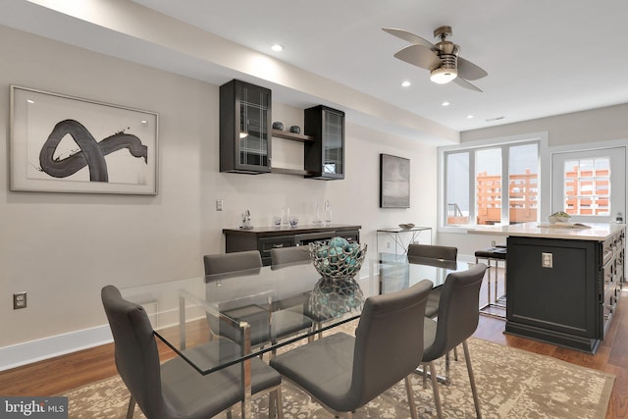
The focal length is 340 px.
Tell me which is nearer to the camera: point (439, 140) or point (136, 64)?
point (136, 64)

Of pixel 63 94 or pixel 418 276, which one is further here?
pixel 63 94

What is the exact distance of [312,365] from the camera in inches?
57.9

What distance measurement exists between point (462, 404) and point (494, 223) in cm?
529

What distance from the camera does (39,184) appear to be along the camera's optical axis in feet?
8.09

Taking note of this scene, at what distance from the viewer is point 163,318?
147cm

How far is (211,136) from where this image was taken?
3457 millimetres

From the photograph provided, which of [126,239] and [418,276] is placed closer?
[418,276]

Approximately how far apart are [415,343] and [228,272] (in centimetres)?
132

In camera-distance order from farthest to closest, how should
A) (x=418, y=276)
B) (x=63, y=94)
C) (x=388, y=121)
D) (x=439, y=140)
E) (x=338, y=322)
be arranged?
1. (x=439, y=140)
2. (x=388, y=121)
3. (x=63, y=94)
4. (x=418, y=276)
5. (x=338, y=322)

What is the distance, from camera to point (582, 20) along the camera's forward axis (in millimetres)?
2752

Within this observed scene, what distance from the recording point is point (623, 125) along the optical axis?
4.99 meters

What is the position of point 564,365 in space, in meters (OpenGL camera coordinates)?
(1.82, -1.14, -2.44)

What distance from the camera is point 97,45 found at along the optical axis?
2.62 m

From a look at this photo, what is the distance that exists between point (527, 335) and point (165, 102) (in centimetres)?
389

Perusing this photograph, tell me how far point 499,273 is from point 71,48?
21.1 feet

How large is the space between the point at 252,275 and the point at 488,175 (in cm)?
587

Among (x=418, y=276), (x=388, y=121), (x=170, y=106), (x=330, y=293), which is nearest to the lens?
(x=330, y=293)

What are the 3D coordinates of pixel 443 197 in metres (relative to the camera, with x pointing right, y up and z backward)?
(2.71, 0.25, -7.05)

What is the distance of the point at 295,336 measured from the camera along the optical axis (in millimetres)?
1338

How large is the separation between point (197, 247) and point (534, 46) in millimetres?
3786

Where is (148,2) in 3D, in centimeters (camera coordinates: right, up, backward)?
(-122, 153, -247)

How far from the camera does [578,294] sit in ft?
8.95
